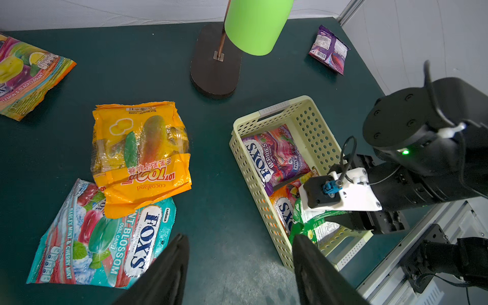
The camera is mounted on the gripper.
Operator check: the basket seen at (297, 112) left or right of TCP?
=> right
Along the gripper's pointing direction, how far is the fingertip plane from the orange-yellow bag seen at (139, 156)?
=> 18.4 cm
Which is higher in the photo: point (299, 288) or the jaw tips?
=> the jaw tips
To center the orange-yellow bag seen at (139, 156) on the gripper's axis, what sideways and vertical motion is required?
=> left 16.8 cm, down 5.1 cm
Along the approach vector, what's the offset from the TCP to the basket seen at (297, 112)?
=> 34.9 cm
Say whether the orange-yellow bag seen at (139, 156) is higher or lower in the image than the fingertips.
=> higher
